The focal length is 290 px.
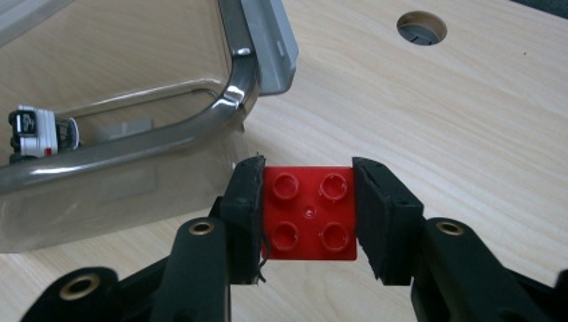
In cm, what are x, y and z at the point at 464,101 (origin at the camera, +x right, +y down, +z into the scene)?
(16.1, -5.3, 25.8)

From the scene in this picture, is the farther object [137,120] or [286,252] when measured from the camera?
[137,120]

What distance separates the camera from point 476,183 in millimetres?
225

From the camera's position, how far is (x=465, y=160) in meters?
0.234

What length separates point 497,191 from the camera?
222 millimetres

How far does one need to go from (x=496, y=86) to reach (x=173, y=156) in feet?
0.952

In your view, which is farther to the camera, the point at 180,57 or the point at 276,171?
the point at 180,57

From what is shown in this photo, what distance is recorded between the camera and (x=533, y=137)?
0.240 m

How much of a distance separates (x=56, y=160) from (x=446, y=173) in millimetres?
245

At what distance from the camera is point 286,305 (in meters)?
0.195

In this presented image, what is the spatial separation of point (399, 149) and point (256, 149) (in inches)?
4.68

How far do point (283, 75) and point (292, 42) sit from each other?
0.055 feet

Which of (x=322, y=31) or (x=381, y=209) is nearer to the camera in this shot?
(x=381, y=209)

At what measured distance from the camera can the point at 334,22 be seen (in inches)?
12.03

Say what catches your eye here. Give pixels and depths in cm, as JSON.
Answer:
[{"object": "red four-stud brick", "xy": [308, 213], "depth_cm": 9.6}]

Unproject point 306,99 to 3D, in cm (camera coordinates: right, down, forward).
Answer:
(2.1, -5.5, 26.5)

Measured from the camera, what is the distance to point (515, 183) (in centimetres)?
22.4

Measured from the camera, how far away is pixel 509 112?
0.251 metres
